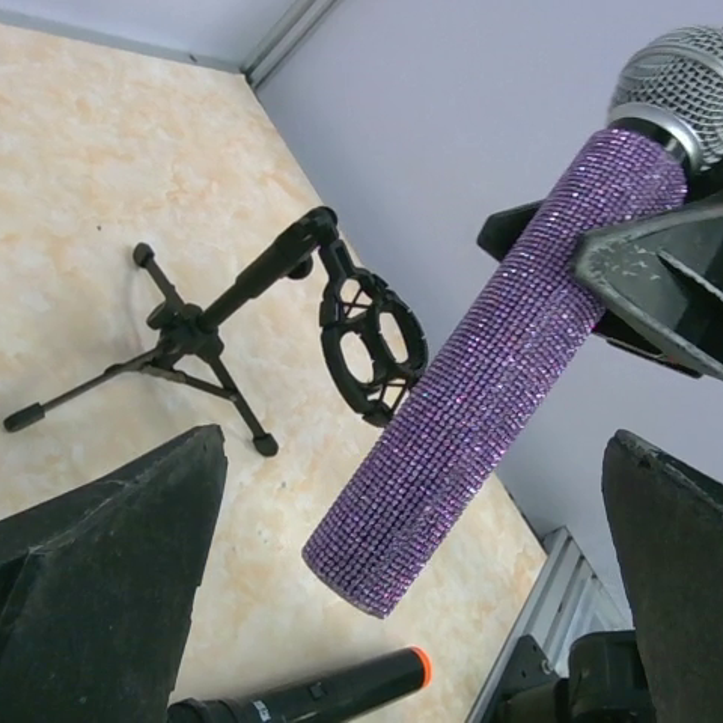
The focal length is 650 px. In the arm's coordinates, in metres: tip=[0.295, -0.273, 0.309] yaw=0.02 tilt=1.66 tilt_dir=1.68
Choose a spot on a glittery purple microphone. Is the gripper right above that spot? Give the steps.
Glittery purple microphone: pixel (686, 98)
Going straight down, the gripper lands: left of the picture
Offset right in the picture ≈ 0.045 m
Offset up in the picture ≈ 0.126 m
Picture right, in the arm's axes = (cos(yaw), sin(yaw)) = (cos(0.02), sin(0.02)) = (1.000, 0.020)
Picture up, in the arm's axes = (-sin(yaw), cos(yaw)) = (-0.020, 1.000)
Move = offset right * picture right + offset up * picture up = 0.045 * (1.000, 0.020) + 0.126 * (-0.020, 1.000) = (0.042, 0.127) m
Goal = tip + move = (0.295, -0.273) + (0.042, 0.127) = (0.337, -0.146) m
Distance to move = sqrt(0.042^2 + 0.127^2) = 0.134 m
Lined up (within 0.02 m)? 0.134 >= 0.02, so no
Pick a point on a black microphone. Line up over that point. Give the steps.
Black microphone: pixel (357, 689)
Going straight down, the gripper lands: left of the picture
Offset right in the picture ≈ 0.216 m
Offset up in the picture ≈ 0.074 m
Picture right, in the arm's axes = (cos(yaw), sin(yaw)) = (cos(0.02), sin(0.02)) = (1.000, 0.020)
Picture up, in the arm's axes = (-sin(yaw), cos(yaw)) = (-0.020, 1.000)
Move = offset right * picture right + offset up * picture up = 0.216 * (1.000, 0.020) + 0.074 * (-0.020, 1.000) = (0.215, 0.078) m
Goal = tip + move = (0.295, -0.273) + (0.215, 0.078) = (0.510, -0.195) m
Distance to move = sqrt(0.215^2 + 0.078^2) = 0.229 m
Already lined up (within 0.02 m)? 0.229 >= 0.02, so no
